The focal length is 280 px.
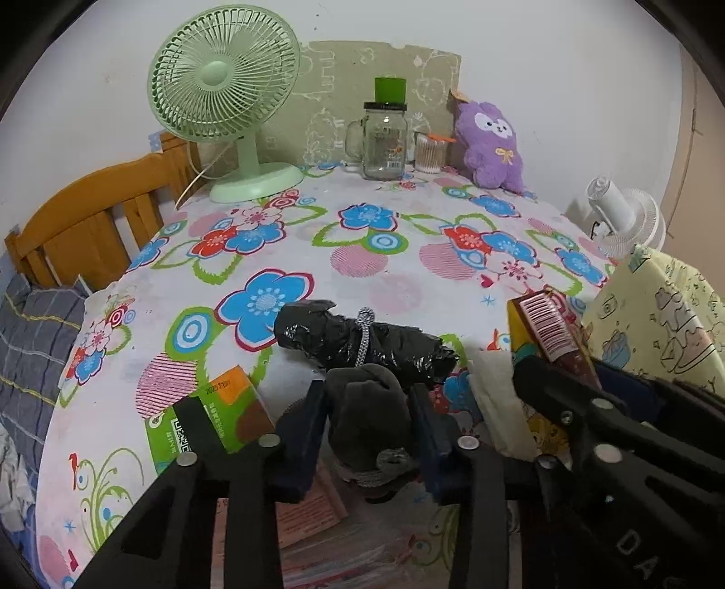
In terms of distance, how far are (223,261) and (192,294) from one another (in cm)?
5.4

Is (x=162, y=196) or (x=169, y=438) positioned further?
(x=162, y=196)

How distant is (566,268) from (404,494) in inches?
12.21

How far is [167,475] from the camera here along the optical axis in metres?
0.054

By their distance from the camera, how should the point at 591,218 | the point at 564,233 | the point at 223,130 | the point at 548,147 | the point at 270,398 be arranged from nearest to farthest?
the point at 270,398 → the point at 223,130 → the point at 564,233 → the point at 548,147 → the point at 591,218

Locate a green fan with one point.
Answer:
(227,90)

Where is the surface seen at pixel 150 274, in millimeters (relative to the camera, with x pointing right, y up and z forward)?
(-247, 49, 248)

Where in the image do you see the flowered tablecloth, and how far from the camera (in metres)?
(363, 253), 0.268 metres

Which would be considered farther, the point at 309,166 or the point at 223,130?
the point at 309,166

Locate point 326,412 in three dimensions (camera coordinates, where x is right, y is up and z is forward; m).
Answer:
(-0.015, -0.037, 0.104)

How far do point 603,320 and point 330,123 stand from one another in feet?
1.861

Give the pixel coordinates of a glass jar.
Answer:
(383, 140)

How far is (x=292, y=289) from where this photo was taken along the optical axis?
22.9 centimetres

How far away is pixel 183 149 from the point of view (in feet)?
1.307

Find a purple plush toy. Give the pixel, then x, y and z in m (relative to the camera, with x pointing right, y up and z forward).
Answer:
(492, 145), at (0.242, 0.328, 0.420)

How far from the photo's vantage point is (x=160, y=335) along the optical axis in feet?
0.614

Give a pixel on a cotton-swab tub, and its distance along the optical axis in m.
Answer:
(428, 156), 0.476 m

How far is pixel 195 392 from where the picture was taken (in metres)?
0.131

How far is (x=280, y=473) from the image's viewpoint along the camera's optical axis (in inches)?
2.67

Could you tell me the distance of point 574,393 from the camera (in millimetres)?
72

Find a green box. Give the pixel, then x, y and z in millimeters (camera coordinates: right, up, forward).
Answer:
(214, 415), at (-79, -51, 123)

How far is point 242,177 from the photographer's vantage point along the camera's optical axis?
0.410m

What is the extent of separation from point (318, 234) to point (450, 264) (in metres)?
0.145
